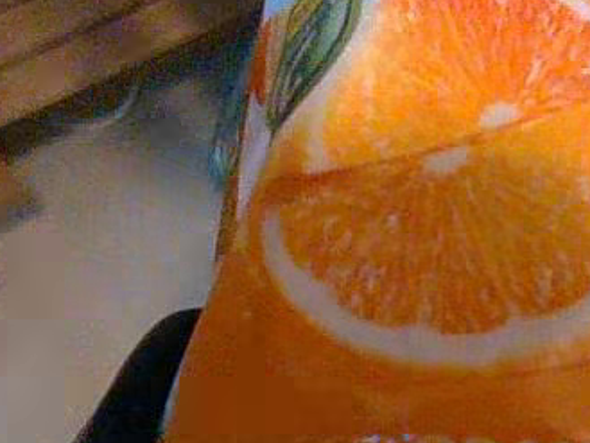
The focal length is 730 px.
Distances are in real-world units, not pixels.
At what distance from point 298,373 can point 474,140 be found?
24 mm

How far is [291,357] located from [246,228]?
1.3cm

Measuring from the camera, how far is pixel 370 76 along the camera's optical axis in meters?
0.064

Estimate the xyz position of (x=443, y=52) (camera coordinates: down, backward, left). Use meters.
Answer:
(-0.015, -0.064, -0.013)

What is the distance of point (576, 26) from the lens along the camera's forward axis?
0.212 feet

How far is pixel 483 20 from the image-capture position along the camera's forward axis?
65 mm

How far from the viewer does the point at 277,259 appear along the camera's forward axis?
0.062 m

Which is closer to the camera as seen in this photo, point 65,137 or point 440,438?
point 440,438

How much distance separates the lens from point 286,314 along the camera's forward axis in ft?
0.197

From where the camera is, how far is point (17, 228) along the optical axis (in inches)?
34.36

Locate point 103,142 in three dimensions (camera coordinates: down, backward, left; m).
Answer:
(-0.095, -0.922, 0.233)

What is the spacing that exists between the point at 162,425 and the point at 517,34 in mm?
48

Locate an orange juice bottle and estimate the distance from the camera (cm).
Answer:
(468,309), 5.7 cm

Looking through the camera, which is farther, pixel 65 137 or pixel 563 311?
pixel 65 137

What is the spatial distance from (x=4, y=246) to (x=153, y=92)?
263 mm

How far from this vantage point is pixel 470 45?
0.064 m

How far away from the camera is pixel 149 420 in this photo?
6.8 cm

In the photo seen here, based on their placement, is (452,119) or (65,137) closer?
(452,119)
